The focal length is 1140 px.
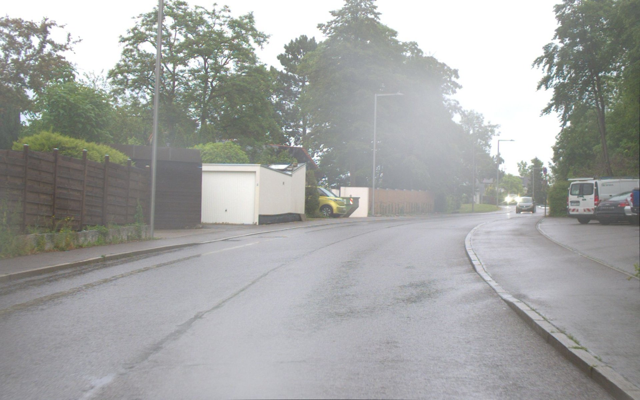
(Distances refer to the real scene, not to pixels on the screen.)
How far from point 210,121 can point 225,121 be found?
1417mm

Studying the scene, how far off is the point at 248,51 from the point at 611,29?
23.0 meters

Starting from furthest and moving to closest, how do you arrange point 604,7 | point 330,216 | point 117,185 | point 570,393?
point 604,7 > point 330,216 > point 117,185 > point 570,393

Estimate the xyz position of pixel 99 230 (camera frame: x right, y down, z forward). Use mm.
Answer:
(-5254, 825, 27528)

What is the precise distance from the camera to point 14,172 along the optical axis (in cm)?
2262

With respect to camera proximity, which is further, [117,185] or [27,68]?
[117,185]

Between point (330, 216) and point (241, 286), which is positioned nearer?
point (241, 286)

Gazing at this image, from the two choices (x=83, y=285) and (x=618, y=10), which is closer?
(x=83, y=285)

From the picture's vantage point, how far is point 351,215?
229 feet

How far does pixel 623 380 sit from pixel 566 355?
1.86m

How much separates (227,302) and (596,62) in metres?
58.3

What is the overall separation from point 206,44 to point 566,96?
24.3 meters

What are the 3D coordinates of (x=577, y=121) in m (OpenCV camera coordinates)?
(15.65, -4.45, 68.92)

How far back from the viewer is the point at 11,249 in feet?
71.1

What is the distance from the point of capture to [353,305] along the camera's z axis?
1496 centimetres

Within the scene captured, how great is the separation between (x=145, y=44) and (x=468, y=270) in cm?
6001

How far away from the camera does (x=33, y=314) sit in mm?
13509

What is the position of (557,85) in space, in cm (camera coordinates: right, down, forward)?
(1471, -672, 7014)

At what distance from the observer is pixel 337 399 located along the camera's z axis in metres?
8.48

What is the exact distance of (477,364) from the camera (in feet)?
33.1

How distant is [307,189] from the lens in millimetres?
56122

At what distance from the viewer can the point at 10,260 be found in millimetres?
21239

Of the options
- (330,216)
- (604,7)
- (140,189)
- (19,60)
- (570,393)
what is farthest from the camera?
(604,7)
